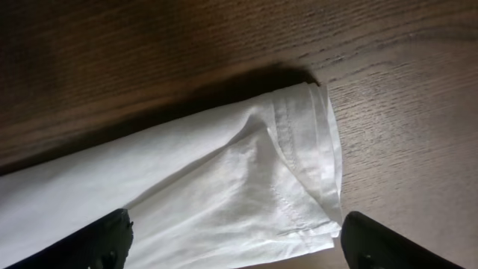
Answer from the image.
From the end effector fingertips to the white cloth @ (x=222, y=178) it is 5 cm.
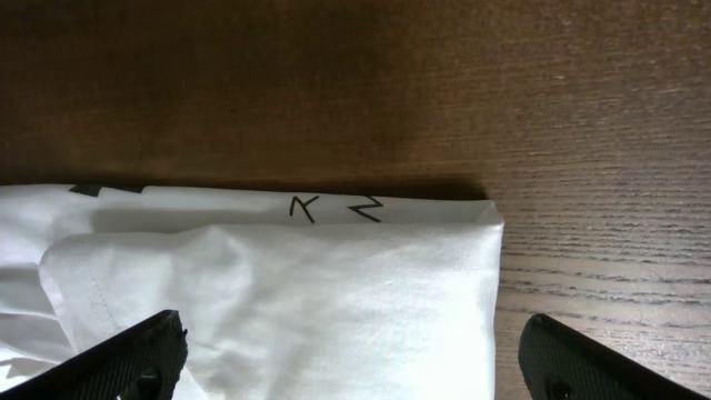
From the end effector fingertips to the white cloth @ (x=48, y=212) it is 20 cm.
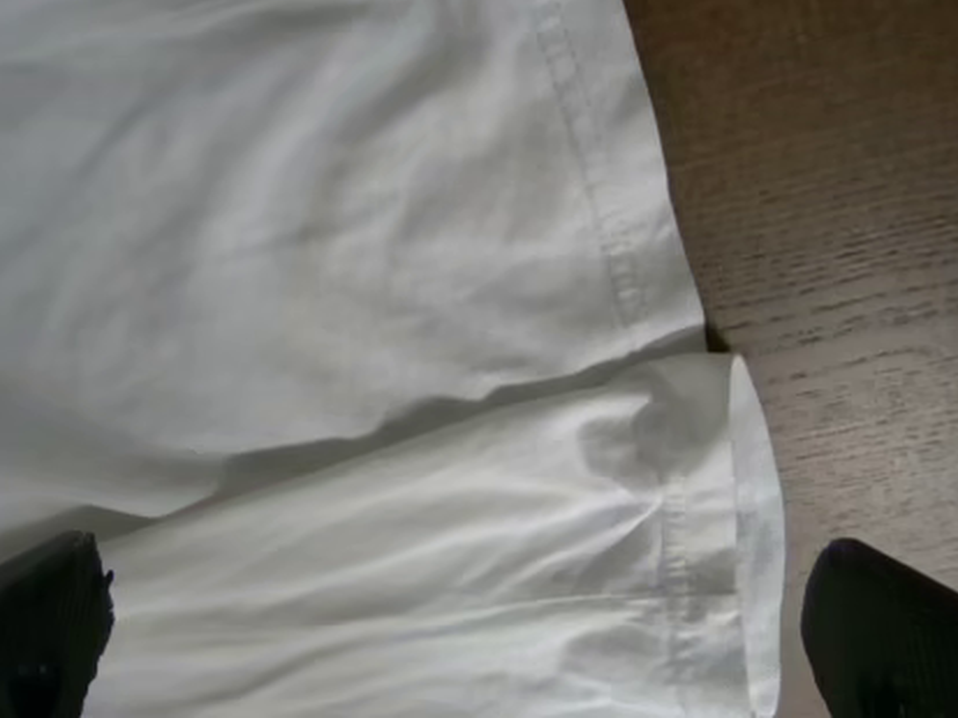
From the end effector fingertips to the white cloth @ (x=202, y=239) it is 14 cm.
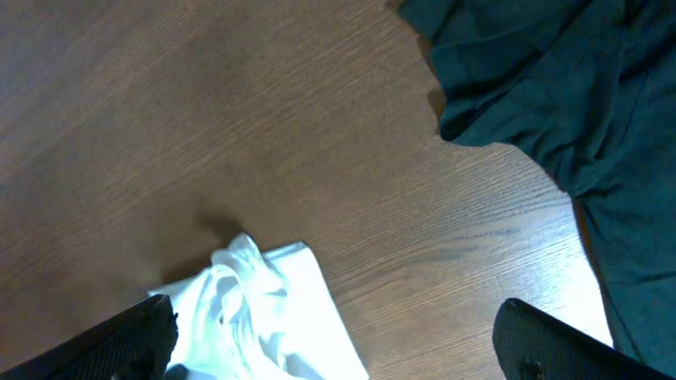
From the end effector fingertips to the dark garment @ (x=555, y=69) it is 24 cm.
